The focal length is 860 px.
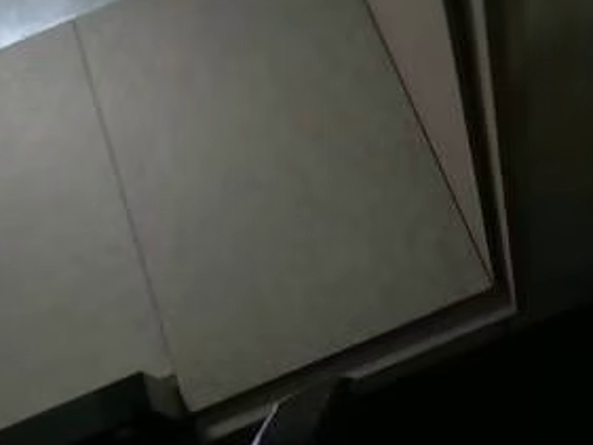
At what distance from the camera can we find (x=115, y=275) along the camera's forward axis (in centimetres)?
108.8

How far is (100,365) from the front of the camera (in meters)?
1.053

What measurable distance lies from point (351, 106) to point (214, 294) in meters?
0.284

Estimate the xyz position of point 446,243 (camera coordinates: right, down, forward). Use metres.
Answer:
(0.175, 0.025, 0.987)

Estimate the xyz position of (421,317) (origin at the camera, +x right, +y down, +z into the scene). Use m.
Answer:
(0.143, 0.109, 0.970)

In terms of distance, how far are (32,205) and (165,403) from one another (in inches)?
13.66

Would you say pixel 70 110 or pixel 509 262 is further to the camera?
pixel 70 110

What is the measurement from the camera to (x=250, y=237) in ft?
3.466

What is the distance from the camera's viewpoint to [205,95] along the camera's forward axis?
1.135 meters

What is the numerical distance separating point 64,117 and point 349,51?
389 millimetres

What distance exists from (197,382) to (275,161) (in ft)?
0.927

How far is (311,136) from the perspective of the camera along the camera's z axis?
1.072m

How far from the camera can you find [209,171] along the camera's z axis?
1096 millimetres

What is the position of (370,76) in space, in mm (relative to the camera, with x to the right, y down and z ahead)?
(95, -182, 1082)

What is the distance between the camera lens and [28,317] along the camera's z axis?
1099mm

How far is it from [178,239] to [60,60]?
1.097ft

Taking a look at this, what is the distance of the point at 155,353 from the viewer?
104.8cm

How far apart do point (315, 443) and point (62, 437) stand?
0.942 m

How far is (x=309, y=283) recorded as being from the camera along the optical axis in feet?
3.360
